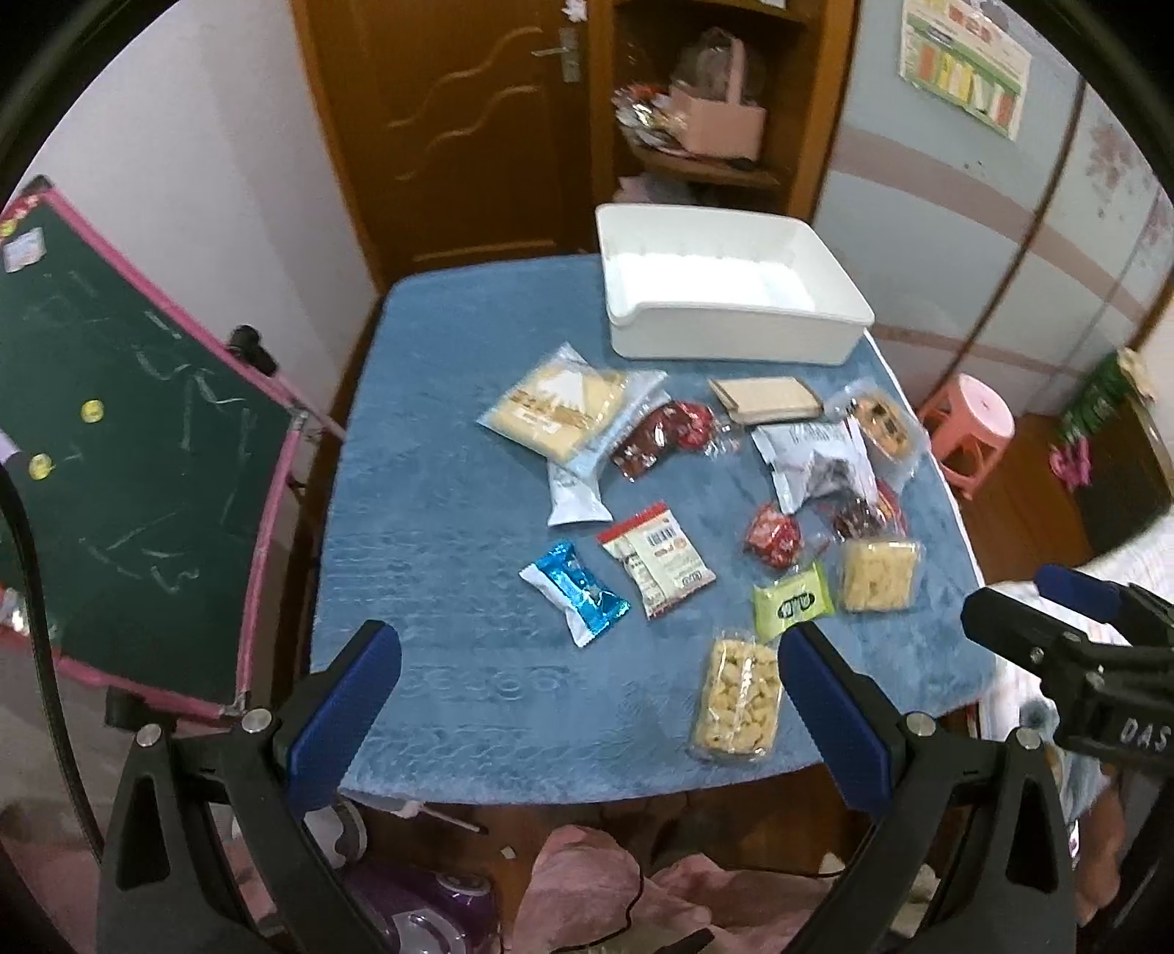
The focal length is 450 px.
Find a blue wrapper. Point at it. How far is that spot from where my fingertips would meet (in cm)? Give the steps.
Where the fingertips would meet: pixel (583, 616), depth: about 13.1 cm
Blue wrapper: pixel (577, 591), depth: about 34.6 cm
Ahead = object depth - fingertip depth = 34.6 - 13.1 = 21.5 cm
Right of the fingertips: about -0.5 cm
Down from the fingertips: about 3.7 cm
Straight-line distance = sqrt(ahead^2 + right^2 + down^2) = sqrt(21.5^2 + (-0.5)^2 + 3.7^2) = 21.8 cm
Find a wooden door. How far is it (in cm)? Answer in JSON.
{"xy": [456, 125], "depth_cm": 101.0}
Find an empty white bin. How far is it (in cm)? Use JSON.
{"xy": [734, 294], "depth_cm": 55.5}
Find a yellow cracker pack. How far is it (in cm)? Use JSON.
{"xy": [555, 408], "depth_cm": 40.2}
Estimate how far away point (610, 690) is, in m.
0.326
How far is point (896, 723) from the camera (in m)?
0.062
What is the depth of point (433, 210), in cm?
128.7
